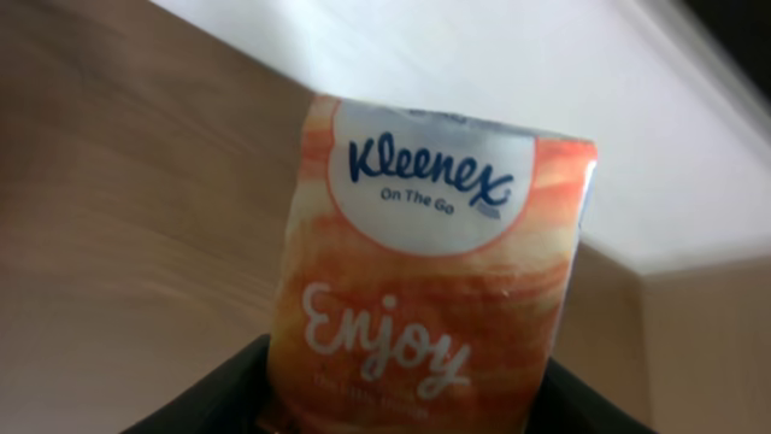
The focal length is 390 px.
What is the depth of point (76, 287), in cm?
38.2
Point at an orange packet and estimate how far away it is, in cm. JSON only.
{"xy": [437, 204], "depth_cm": 7.0}
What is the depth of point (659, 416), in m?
0.847
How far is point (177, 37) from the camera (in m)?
0.504
